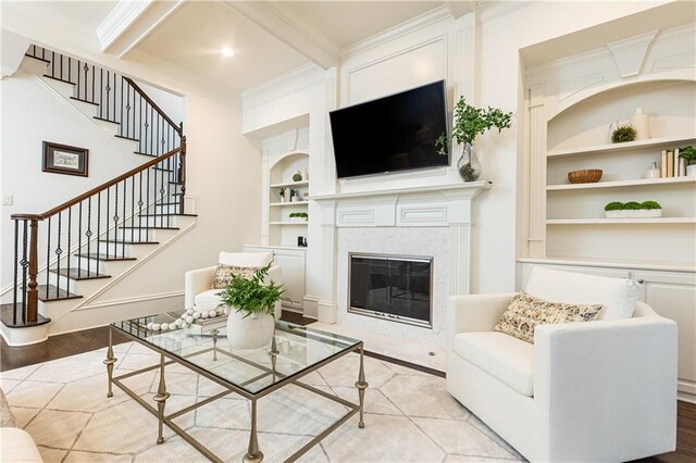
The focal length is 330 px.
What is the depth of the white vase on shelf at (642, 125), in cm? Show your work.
Edge pixels: (638, 107), (643, 139)
Actual span ≈ 24.9 cm
Span in the image = √((643 − 638)² + (139 − 107)²) = 32 px
Distance = focal length × actual span ÷ span in the image = 330 × 24.9 ÷ 32 = 256.8 cm
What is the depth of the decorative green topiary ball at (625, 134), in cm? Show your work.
Edge pixels: (611, 134), (636, 134)
Actual span ≈ 19.9 cm
Span in the image = 636 − 611 = 25 px
Distance = focal length × actual span ÷ span in the image = 330 × 19.9 ÷ 25 = 262.7 cm
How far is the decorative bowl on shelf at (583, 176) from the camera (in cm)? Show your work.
Edge pixels: (567, 177), (602, 175)
Actual span ≈ 29.3 cm
Span in the image = √((602 − 567)² + (177 − 175)²) = 35 px
Distance = focal length × actual span ÷ span in the image = 330 × 29.3 ÷ 35 = 276.3 cm
